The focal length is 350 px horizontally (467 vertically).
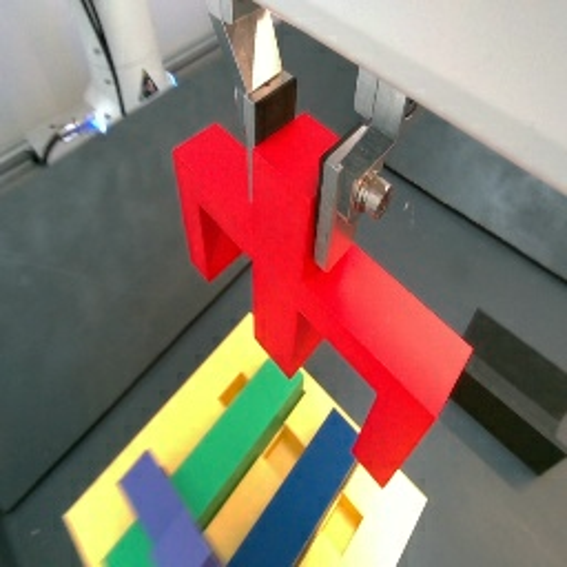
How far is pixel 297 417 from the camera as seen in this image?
34.7 centimetres

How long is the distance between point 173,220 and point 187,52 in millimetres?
588

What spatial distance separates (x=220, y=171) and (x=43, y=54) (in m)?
0.69

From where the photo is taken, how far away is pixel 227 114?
49.2 centimetres

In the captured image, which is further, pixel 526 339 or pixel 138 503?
pixel 526 339

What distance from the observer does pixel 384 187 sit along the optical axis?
0.11 m

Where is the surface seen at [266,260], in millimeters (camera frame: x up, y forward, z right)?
(9, 162, -5)

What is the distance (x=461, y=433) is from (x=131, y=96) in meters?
0.58

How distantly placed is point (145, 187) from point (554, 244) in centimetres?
56.5

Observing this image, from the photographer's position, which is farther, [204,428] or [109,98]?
[109,98]

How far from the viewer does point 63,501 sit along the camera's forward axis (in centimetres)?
36.5

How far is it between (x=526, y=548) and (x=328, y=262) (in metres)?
0.35

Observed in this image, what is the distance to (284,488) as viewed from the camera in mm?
286

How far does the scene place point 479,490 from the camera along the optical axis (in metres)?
0.36

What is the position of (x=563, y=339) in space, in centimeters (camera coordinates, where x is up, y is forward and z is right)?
(-5.2, 44.2, 36.9)

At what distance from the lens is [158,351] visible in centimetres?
43.7

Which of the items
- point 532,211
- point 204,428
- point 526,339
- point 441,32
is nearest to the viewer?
point 441,32

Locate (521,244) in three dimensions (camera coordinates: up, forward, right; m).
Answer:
(0.046, 0.508, 0.362)

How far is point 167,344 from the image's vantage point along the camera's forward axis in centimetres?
44.3

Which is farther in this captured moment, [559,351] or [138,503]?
[559,351]

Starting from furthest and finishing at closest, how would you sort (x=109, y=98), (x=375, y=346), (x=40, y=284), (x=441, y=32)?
1. (x=109, y=98)
2. (x=40, y=284)
3. (x=375, y=346)
4. (x=441, y=32)

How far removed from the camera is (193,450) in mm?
305

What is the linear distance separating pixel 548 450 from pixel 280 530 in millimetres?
276
